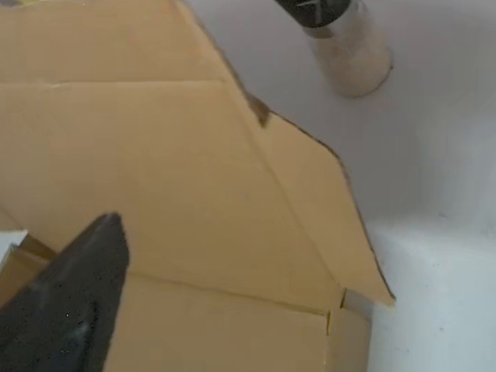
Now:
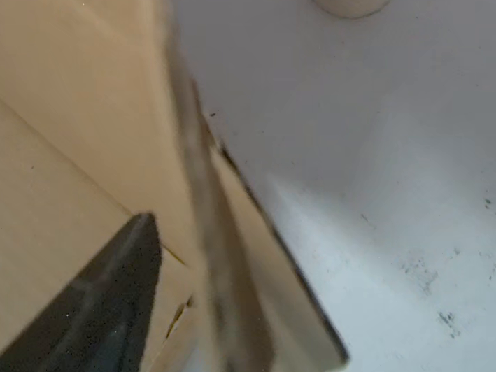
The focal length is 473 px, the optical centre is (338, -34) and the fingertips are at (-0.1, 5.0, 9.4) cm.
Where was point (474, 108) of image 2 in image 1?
[481, 97]
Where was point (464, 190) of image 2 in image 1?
out of view
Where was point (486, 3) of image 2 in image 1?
[457, 27]
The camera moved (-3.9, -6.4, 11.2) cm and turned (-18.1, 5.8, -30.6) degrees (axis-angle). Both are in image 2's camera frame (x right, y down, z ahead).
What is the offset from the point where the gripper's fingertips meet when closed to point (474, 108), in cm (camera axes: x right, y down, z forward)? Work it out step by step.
In image 1: (481, 97)
Lens distortion: small
Without the rotation = (481, 97) rotated by (18.1, -5.8, 30.6) degrees = (384, -12)
Disparity in y = -12 − 108 = -120 px
Pixels from centre = -12 − (-34) = 22 px
Depth = (focal length × move down − pixels from centre × move ahead) / disparity = (473 × (-6.4) − 22 × 11.2) / (-120) = (-3027.2 − 246.4) / (-120) = -3273.6 / (-120) = 27.3 cm
Right of the camera ≈ 7.8 cm
Down from the camera ≈ 7.7 cm
From the fingertips = (right, down, depth) − fingertips = (7.8, 7.7, 27.3) − (-0.1, 5.0, 9.4) = (7.9, 2.7, 17.9) cm
Between the fingers? no
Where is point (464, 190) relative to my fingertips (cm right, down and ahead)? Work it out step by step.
In image 1: out of view, so can't triangulate
Depth ≈ 25.6 cm
Right of the camera ≈ 6.8 cm
Down from the camera ≈ 11.4 cm
From the fingertips = (right, down, depth) − fingertips = (6.8, 11.4, 25.6) − (-0.1, 5.0, 9.4) = (6.9, 6.4, 16.2) cm
Between the fingers? no
